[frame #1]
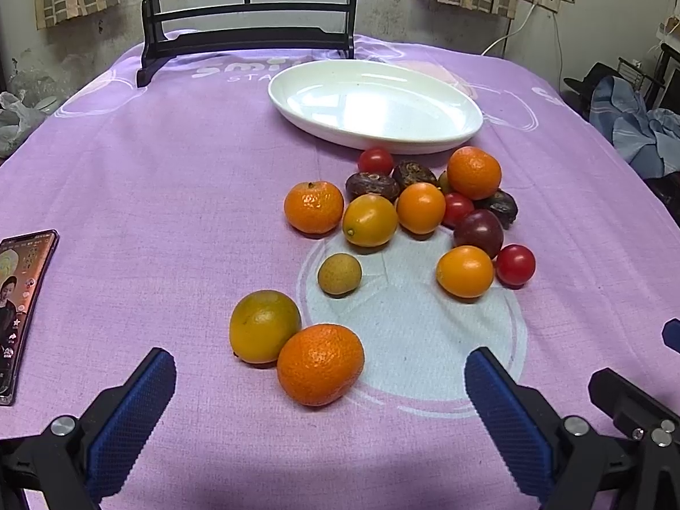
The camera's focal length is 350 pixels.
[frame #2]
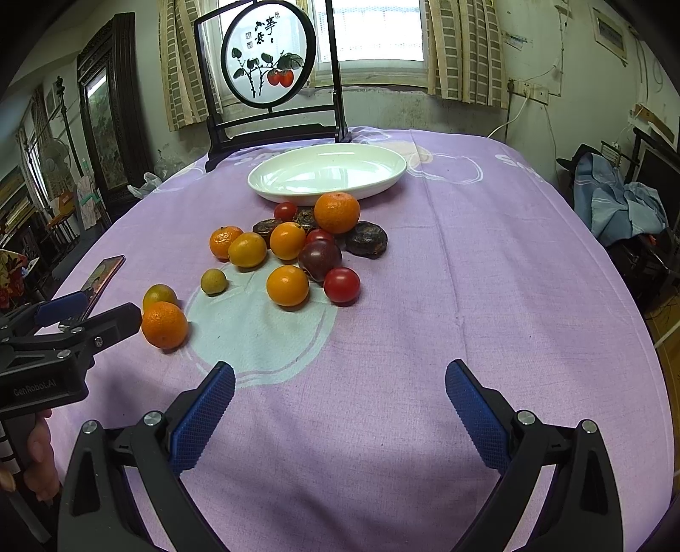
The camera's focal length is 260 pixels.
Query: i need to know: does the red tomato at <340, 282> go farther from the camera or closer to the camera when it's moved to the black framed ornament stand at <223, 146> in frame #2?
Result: farther
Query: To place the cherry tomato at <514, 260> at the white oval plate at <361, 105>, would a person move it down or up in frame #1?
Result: up
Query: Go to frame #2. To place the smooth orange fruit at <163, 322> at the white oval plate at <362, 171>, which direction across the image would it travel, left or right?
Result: right
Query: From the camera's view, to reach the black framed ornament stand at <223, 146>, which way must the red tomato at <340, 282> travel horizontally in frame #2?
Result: left
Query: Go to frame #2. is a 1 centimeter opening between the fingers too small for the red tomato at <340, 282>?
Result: yes
